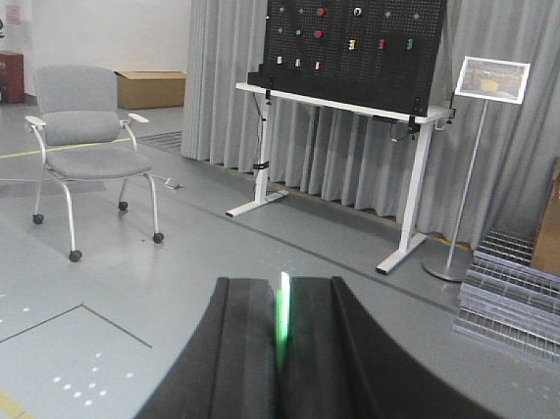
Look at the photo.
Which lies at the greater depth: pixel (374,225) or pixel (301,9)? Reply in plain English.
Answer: That would be pixel (374,225).
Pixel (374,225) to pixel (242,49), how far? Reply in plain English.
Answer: Approximately 1.63 m.
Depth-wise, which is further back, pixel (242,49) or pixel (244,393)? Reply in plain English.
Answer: Pixel (242,49) sits farther back.
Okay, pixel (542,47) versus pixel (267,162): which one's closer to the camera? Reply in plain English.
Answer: Closer: pixel (542,47)
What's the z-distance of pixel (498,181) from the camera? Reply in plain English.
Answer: 2.80 m.
